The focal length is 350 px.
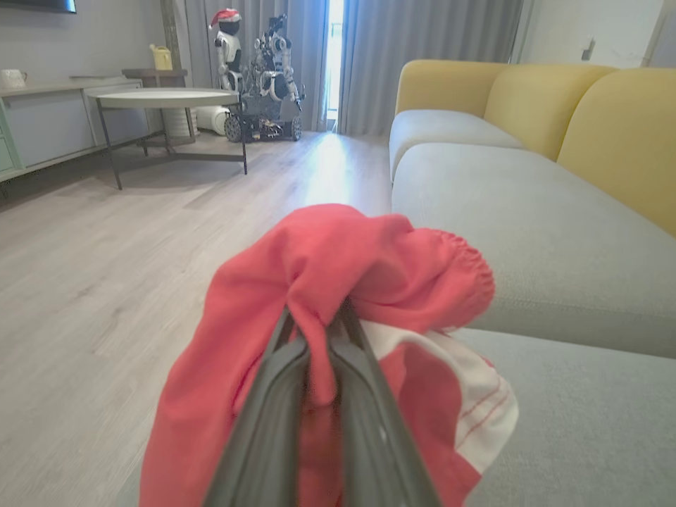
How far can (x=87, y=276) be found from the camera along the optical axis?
1.085m

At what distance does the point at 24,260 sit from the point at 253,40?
10.080 feet

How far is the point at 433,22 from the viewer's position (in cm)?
315.8

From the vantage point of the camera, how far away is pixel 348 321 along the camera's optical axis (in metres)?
0.091

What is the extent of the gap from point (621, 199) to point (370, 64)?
2.922 meters

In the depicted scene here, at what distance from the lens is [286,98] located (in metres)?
3.138

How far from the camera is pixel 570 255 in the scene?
60.0cm

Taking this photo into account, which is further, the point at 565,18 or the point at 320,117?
the point at 320,117

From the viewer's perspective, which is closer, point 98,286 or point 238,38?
point 98,286

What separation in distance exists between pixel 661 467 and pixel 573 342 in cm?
29.2

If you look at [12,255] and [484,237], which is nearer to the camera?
[484,237]

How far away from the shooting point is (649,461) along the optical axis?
25.3 centimetres

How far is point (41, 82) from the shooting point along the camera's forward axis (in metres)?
1.859

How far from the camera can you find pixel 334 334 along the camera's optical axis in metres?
0.087

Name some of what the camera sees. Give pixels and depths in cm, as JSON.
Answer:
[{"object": "floor", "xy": [42, 316], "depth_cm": 89.7}]

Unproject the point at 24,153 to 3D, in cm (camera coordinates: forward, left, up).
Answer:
(156.3, 153.3, 49.3)

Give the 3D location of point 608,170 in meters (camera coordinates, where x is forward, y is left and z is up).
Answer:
(1.093, -0.832, 0.254)

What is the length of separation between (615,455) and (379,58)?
3667mm
